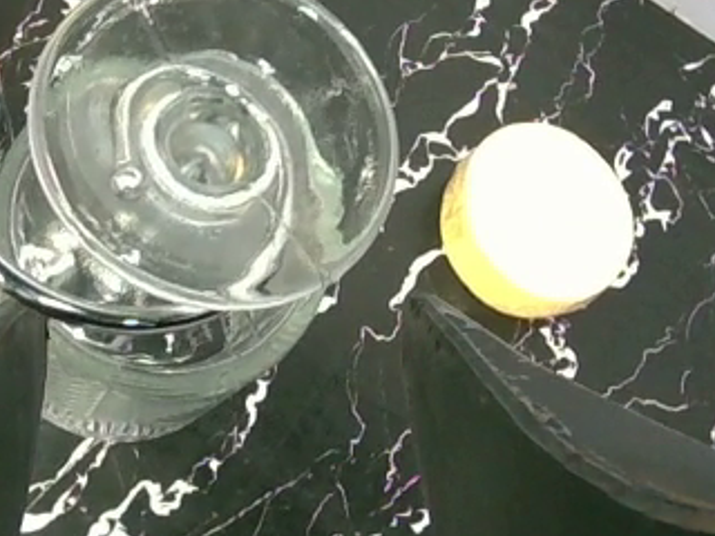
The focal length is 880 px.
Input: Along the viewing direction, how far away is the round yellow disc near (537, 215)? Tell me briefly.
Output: In camera coordinates, the round yellow disc near (537, 215) has a depth of 48.5 centimetres.
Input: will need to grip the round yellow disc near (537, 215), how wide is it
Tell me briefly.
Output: The true width of the round yellow disc near (537, 215) is 11.0 centimetres.
